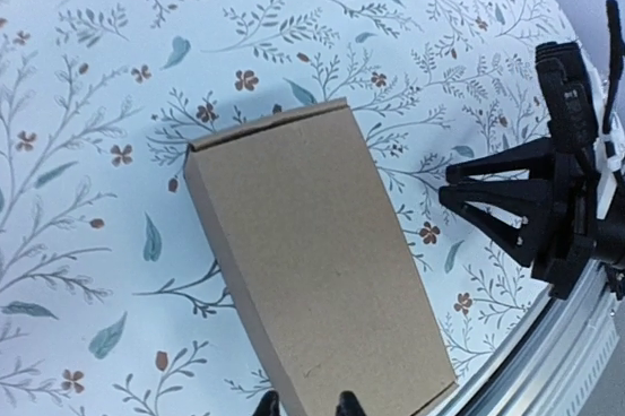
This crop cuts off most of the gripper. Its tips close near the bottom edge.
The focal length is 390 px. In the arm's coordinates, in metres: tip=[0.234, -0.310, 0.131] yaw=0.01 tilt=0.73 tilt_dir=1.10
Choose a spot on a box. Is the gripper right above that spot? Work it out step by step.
Box: pixel (303, 230)
Spot straight below the gripper: (224, 342)
Gap right in the image ~ 0.028 m
Gap up in the image ~ 0.060 m
Image right, in the arm's axes = (cos(yaw), sin(yaw)) = (cos(0.01), sin(0.01)) = (1.000, 0.010)
Image up, in the arm's axes = (-sin(yaw), cos(yaw)) = (-0.010, 1.000)
Move = gap right * image right + gap up * image up = 0.028 * (1.000, 0.010) + 0.060 * (-0.010, 1.000) = (0.027, 0.060) m
Goal = tip + move = (0.234, -0.310) + (0.027, 0.060) = (0.261, -0.250) m
Distance to move = sqrt(0.027**2 + 0.060**2) = 0.066 m
Lined up (within 0.02 m)? 0.066 >= 0.02, so no
